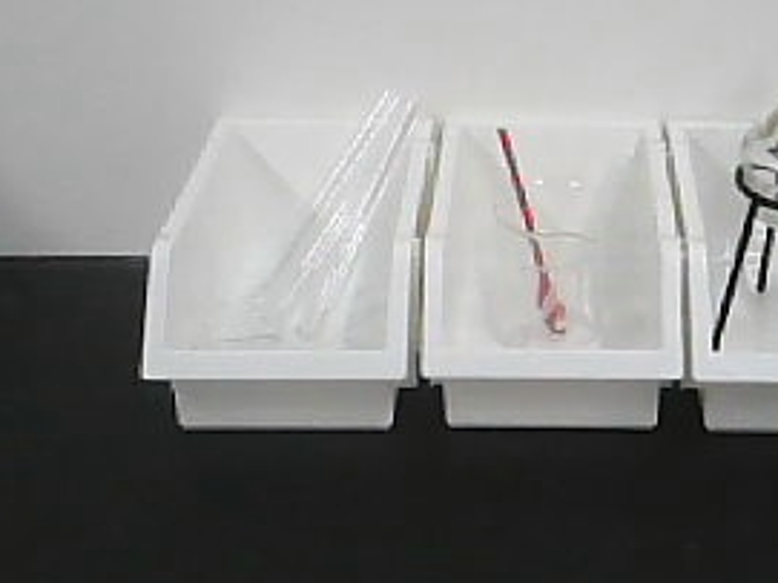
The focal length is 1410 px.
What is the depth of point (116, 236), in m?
1.052
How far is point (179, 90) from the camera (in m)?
1.001
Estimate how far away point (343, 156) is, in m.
0.999
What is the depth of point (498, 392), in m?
0.844
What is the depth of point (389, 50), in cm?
99.0
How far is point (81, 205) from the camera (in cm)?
104.0
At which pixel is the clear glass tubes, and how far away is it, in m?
(345, 225), 0.996 m
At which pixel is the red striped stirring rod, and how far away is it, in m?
(555, 311), 0.959 m
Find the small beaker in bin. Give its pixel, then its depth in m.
(521, 317), 0.967 m
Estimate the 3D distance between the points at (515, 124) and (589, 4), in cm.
10.2
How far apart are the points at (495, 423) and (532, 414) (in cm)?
2.4
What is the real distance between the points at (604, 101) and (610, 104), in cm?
0.5
